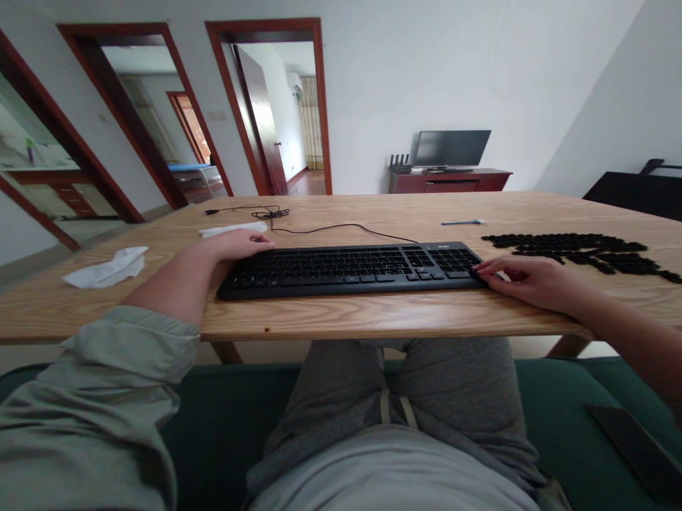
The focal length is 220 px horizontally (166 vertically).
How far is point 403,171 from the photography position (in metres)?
2.274

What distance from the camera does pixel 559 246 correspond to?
42.5 centimetres

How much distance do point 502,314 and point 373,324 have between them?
0.165 m

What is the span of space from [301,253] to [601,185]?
274.4cm

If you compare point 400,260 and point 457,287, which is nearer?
point 457,287

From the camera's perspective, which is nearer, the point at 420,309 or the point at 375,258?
the point at 420,309

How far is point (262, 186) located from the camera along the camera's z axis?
2726 mm

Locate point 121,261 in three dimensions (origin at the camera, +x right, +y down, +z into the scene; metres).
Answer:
(-0.411, 0.015, 0.417)

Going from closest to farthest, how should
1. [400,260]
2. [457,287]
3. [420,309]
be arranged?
[420,309] < [457,287] < [400,260]

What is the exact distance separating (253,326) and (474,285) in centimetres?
31.8

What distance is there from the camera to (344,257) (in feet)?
1.276

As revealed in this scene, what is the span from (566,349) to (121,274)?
1.176 m

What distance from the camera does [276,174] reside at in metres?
2.948

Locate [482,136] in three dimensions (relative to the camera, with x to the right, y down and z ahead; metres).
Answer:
(1.370, -1.515, 2.068)

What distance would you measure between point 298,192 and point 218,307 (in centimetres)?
477.0

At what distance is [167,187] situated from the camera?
8.439 ft

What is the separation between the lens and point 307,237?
1.647 ft

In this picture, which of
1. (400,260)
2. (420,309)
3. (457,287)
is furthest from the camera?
(400,260)

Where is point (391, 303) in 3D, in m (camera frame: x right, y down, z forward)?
(0.070, 0.088, 0.304)

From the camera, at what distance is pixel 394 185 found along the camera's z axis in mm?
2263

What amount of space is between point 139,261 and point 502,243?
722 millimetres

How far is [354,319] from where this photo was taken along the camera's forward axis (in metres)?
0.279
